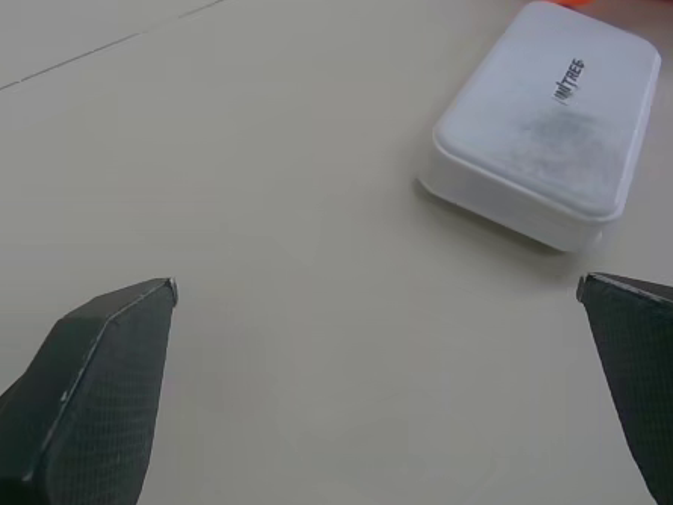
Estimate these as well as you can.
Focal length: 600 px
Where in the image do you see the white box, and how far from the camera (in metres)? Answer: [552, 121], 0.242 m
